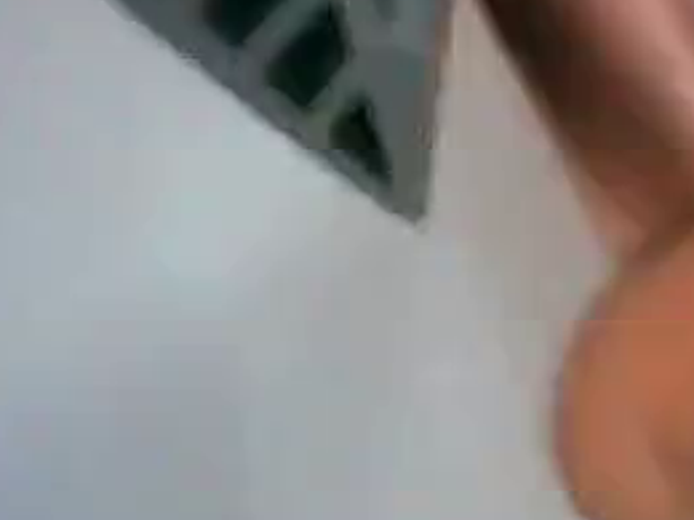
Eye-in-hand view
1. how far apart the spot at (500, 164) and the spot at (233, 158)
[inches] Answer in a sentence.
A string stretched from the spot at (500, 164) to the spot at (233, 158) would measure 1.2 inches.
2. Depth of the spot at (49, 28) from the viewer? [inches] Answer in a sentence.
Along the camera's viewing axis, the spot at (49, 28) is 5.3 inches out.
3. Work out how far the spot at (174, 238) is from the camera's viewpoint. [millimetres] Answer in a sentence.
The spot at (174, 238) lies at roughly 141 millimetres from the camera.
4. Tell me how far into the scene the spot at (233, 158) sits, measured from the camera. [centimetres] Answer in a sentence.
The spot at (233, 158) is at a depth of 13.8 centimetres.
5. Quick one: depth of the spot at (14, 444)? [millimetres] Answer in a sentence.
The distance between the lens and the spot at (14, 444) is 149 millimetres.
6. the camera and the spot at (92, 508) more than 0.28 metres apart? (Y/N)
N
